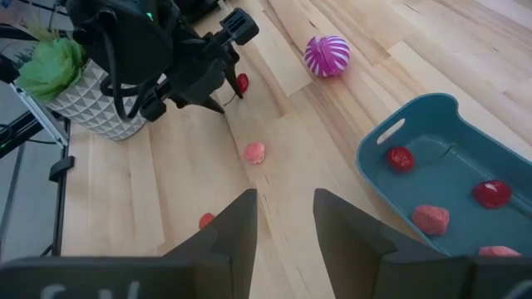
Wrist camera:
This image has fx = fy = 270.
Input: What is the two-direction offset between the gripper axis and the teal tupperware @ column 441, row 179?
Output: It's 15.9 centimetres right and 5.9 centimetres down.
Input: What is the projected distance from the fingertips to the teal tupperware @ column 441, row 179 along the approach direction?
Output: 13.3 centimetres or so.
